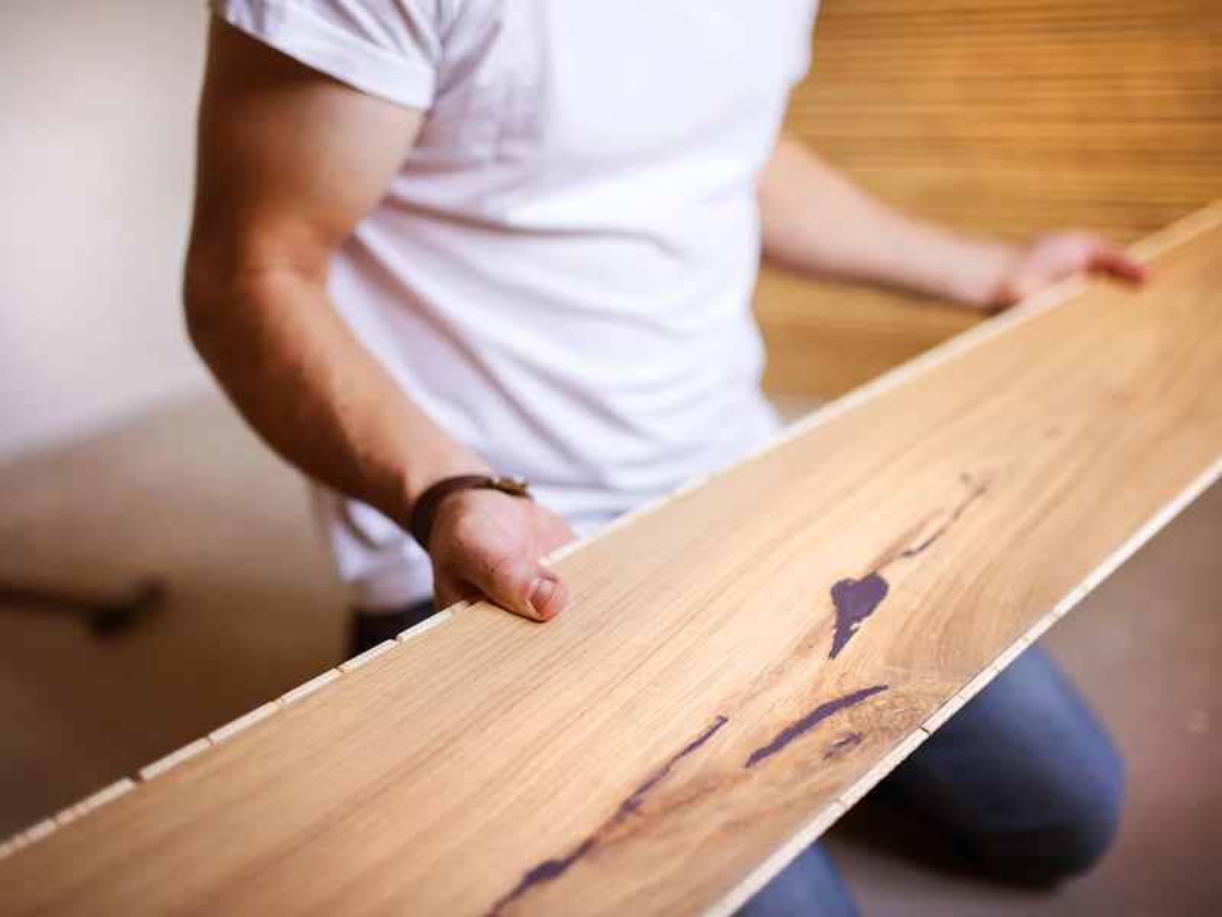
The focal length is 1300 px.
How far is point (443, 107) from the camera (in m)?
0.76
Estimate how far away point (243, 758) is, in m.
0.59
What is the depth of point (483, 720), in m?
0.61
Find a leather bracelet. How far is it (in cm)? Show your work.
Position in the image: (454, 486)
Edges: (408, 520), (518, 477)
Size in the image = sqrt((518 - 408)^2 + (520 - 477)^2) = 118 px
Actual size: about 6.5 cm
Distance from the camera = focal length * actual size / size in the image = 1300 * 6.5 / 118 = 71.6 cm
